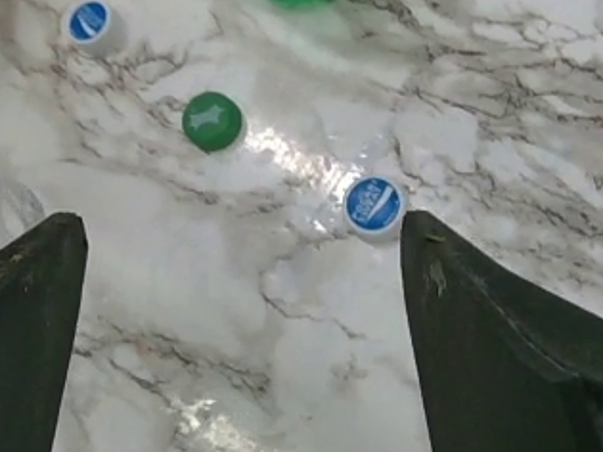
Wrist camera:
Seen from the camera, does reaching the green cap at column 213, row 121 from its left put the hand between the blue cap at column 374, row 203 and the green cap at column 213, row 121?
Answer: No
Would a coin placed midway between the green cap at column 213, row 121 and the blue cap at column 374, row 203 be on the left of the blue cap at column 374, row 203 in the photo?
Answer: Yes
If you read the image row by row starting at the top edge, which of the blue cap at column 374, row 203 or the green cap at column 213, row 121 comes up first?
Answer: The green cap
